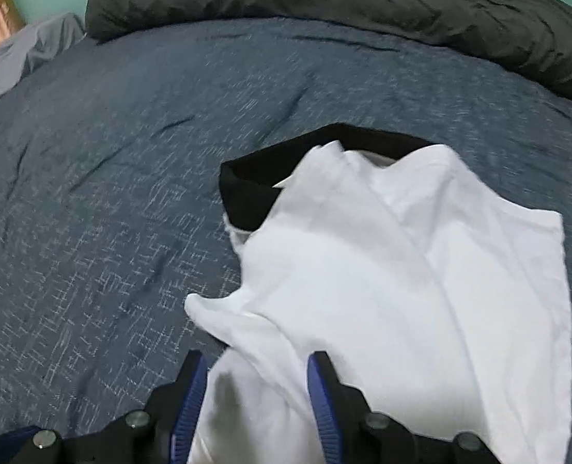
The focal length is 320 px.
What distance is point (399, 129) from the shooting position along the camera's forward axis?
0.33 metres

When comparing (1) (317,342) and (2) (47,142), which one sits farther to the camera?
(2) (47,142)

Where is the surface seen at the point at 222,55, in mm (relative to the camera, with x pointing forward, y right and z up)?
(501, -102, 321)

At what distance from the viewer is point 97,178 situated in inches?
11.86

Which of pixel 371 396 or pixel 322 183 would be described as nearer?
pixel 371 396

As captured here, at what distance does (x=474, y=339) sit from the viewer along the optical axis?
0.16m

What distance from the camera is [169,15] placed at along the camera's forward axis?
682 mm

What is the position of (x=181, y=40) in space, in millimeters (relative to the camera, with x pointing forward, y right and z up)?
(598, -218, 443)

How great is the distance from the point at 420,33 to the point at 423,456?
737mm

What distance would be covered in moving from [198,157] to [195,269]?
135mm

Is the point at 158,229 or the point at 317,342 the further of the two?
the point at 158,229

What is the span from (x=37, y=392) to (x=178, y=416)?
17.2 centimetres

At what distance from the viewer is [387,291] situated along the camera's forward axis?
0.549 ft

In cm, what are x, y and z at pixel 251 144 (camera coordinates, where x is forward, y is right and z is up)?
(30.9, -3.3, 8.8)

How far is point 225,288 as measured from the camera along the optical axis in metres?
0.20

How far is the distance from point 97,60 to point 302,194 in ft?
2.53

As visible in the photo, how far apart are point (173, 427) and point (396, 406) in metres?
0.11

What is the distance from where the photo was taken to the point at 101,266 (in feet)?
0.73

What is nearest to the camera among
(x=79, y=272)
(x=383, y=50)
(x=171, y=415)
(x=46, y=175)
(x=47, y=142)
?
(x=171, y=415)

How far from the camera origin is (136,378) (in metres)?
0.17

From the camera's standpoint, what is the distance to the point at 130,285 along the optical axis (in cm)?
20.9

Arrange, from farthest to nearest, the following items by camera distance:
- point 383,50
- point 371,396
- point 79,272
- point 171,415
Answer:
point 383,50 → point 79,272 → point 371,396 → point 171,415

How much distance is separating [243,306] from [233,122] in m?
0.24
